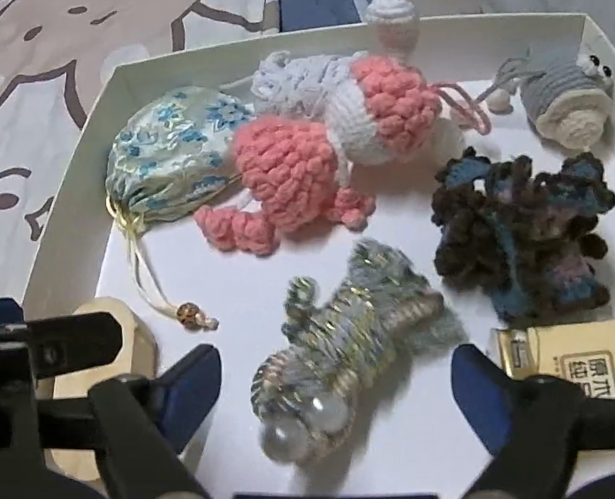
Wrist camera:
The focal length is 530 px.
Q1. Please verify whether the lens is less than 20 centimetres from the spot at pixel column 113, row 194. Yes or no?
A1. no

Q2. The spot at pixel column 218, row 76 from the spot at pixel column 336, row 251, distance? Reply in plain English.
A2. I'd say 14.5 centimetres.

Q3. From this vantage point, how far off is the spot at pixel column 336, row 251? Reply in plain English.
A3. 26.8 centimetres from the camera.

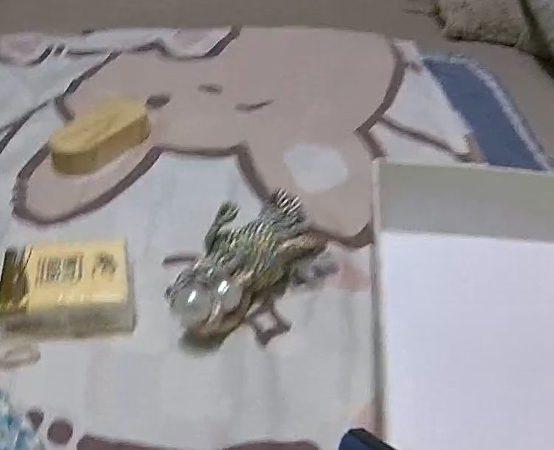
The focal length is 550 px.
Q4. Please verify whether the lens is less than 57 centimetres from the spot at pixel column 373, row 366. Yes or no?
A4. yes

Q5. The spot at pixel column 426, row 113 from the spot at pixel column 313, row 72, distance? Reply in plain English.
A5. I'd say 12.3 centimetres.

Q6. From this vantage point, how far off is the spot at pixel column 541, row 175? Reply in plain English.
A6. 31.4 centimetres from the camera.

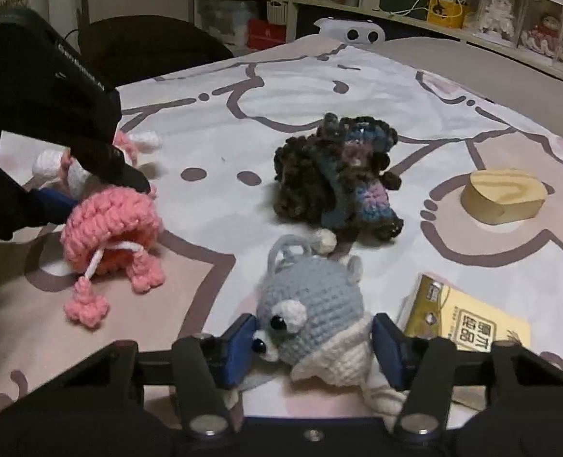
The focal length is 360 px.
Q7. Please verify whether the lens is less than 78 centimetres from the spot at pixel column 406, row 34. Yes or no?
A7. no

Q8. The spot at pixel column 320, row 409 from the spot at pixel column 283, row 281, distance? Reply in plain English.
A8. I'd say 6.4 centimetres.

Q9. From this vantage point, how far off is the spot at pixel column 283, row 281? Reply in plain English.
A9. 13.6 centimetres from the camera.

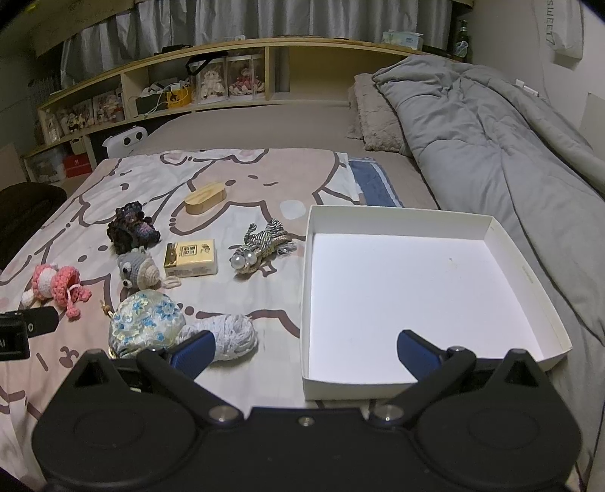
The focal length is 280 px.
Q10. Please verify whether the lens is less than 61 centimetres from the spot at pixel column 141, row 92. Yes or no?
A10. no

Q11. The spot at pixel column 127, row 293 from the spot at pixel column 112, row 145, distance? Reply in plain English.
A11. I'd say 100.9 centimetres.

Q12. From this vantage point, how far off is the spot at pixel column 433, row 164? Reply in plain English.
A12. 57.2 centimetres from the camera.

